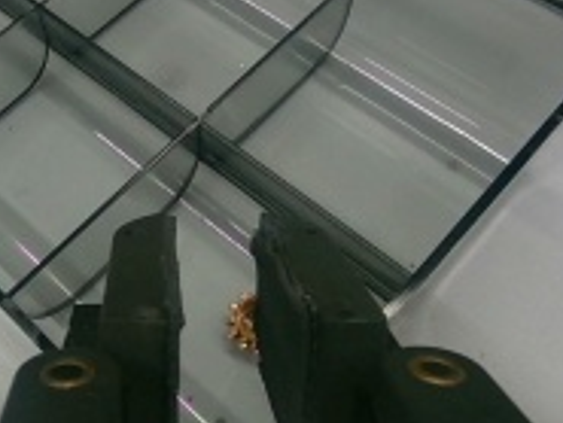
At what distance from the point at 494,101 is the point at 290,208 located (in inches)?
2.52

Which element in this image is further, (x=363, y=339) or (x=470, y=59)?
(x=470, y=59)

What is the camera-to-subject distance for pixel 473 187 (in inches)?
6.99

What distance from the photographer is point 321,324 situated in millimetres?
77

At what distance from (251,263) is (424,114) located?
6.3cm

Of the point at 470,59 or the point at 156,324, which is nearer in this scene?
the point at 156,324

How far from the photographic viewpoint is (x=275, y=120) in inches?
7.21

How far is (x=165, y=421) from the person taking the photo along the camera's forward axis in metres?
0.07

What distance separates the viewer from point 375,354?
7.8cm

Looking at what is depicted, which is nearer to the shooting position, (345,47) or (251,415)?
(251,415)

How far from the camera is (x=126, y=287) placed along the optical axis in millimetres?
81

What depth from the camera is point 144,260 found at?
89mm

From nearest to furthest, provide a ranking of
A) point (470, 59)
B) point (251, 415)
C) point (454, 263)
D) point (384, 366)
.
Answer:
1. point (384, 366)
2. point (251, 415)
3. point (454, 263)
4. point (470, 59)

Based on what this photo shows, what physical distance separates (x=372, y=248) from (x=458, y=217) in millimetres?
24

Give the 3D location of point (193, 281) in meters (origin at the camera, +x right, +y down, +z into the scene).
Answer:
(-0.022, 0.017, 0.161)

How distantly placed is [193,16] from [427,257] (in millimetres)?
98

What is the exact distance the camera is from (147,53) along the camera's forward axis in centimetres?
19.3

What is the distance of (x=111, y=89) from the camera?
18.3 centimetres

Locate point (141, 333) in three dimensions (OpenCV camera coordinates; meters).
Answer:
(-0.016, 0.014, 0.074)

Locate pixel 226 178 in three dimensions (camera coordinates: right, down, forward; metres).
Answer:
(-0.015, -0.009, 0.172)

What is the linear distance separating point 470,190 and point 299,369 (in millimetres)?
110

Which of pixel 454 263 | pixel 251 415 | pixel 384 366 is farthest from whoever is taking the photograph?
pixel 454 263
